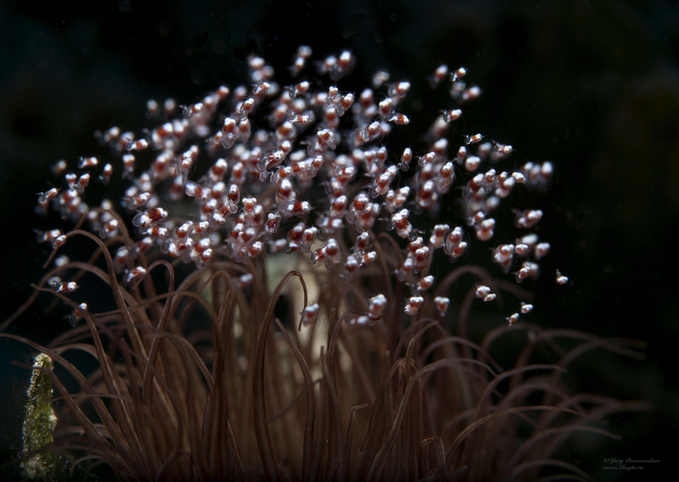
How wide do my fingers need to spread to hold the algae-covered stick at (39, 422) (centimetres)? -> Approximately 0.7cm
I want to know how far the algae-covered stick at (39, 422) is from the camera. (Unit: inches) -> Approximately 3.9in
